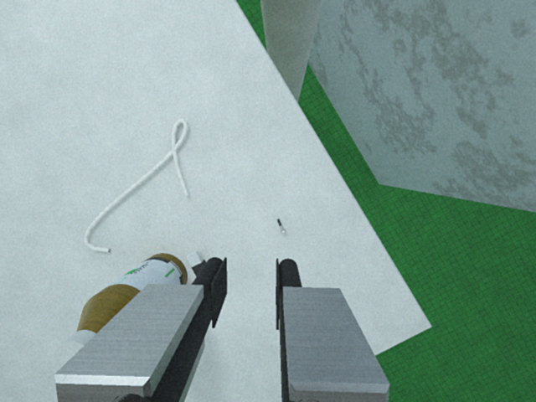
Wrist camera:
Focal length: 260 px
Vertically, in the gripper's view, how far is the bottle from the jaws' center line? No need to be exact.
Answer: 63 millimeters down
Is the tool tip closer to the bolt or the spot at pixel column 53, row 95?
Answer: the bolt
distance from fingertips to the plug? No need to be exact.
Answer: 213 millimeters
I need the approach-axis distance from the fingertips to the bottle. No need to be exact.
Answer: 91 millimeters
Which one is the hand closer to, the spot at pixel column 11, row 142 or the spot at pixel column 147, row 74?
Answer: the spot at pixel column 147, row 74
